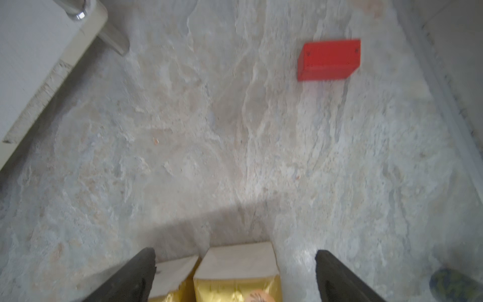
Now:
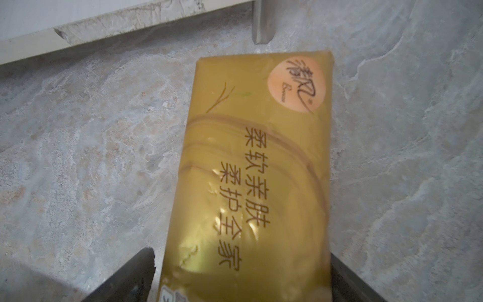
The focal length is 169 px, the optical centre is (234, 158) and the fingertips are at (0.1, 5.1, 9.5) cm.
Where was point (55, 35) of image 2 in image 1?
[6, 144]
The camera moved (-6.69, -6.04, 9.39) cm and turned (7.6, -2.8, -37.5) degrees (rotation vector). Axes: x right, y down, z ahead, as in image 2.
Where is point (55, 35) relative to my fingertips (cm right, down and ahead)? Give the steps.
Same point in image 1: (6, 144)
Lens distortion: small
With the camera's turn undone = (6, 144) rotated by (-7.6, 2.8, 37.5) degrees = (80, 46)
Shift in x = 80 - 55 = 25 px
Pixels from centre = 80 - 234 = -154 px
Depth = (focal length * move right - pixels from centre * move ahead) / shift = (169 * (-6.69) - (-154) * 9.39) / 25 = (-1130.61 - (-1446.06)) / 25 = 315.45 / 25 = 12.6 cm
Right of the camera ~ -13.3 cm
Down from the camera ~ -8.7 cm
Offset = (right, down, depth) - fingertips = (-13.3, -8.7, 12.6) - (0.1, 5.1, 9.5) = (-13.4, -13.8, 3.1) cm
Would the fingertips close on that exact spot? no
